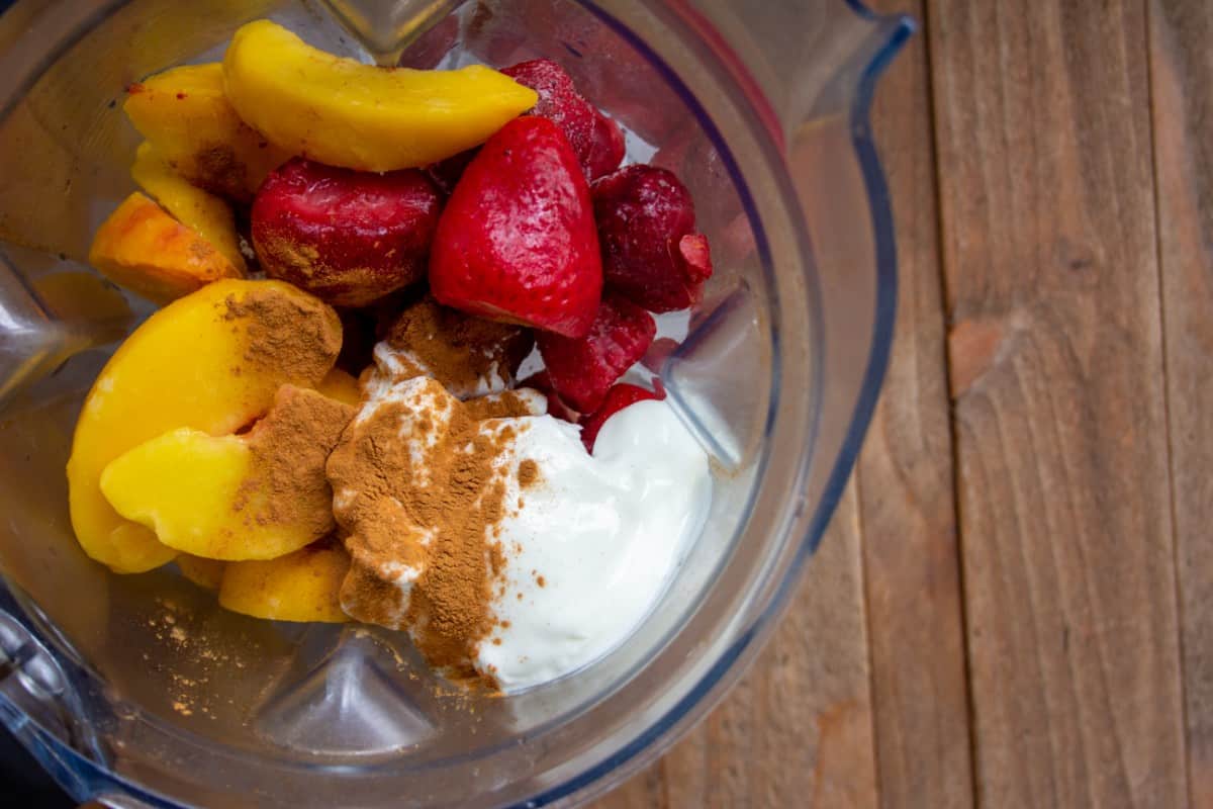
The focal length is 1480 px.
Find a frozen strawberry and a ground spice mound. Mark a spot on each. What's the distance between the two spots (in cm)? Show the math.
Frozen strawberry: at (522, 235), depth ≈ 30.1 cm
Ground spice mound: at (425, 516), depth ≈ 30.7 cm
Offset in the image plane ≈ 6.1 cm
Depth offset = 30.7 - 30.1 = 0.6 cm
Distance = sqrt(offset in the image plane^2 + depth offset^2) = sqrt(6.1^2 + 0.6^2) = 6.1 cm
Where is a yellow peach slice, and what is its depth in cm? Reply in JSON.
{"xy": [362, 102], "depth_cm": 29.0}
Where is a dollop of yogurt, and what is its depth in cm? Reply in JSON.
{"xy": [536, 529], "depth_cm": 30.8}
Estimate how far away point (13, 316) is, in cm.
31.4
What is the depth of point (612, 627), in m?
0.314
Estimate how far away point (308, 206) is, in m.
0.298
